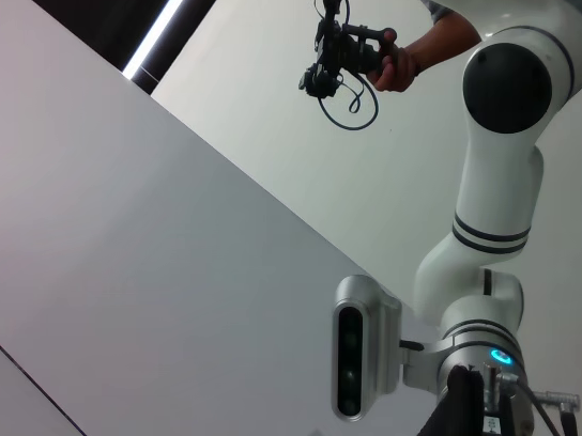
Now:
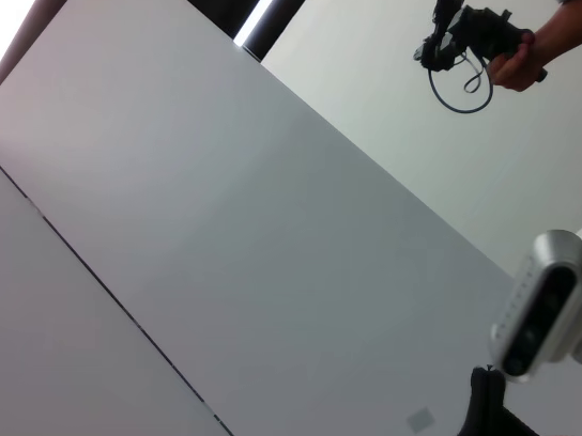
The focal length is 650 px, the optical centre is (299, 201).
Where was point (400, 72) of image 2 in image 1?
[297, 94]
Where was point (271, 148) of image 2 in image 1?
[157, 177]
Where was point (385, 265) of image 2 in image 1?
[274, 290]
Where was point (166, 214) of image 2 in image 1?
[47, 248]
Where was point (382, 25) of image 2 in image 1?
[277, 48]
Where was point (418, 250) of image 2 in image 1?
[306, 274]
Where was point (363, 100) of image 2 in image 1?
[261, 122]
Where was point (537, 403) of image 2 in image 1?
[420, 416]
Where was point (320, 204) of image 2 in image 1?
[208, 232]
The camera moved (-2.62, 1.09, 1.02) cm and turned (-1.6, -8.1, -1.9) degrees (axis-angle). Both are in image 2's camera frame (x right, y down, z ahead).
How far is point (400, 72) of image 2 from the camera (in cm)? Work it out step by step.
In image 1: (297, 94)
Lens distortion: small
Corrected for the turn = (297, 94) rotated by (1.6, 8.1, 1.9) degrees = (394, 76)
Disparity in x = 394 - 400 = -6 px, too small to triangulate
Depth by eye ~ 283.3 cm
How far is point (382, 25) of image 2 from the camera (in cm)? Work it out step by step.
In image 1: (277, 48)
Lens distortion: small
Corrected for the turn = (277, 48) rotated by (1.6, 8.1, 1.9) degrees = (375, 29)
Disparity in x = 375 - 382 = -7 px, too small to triangulate
Depth by eye ~ 292.4 cm
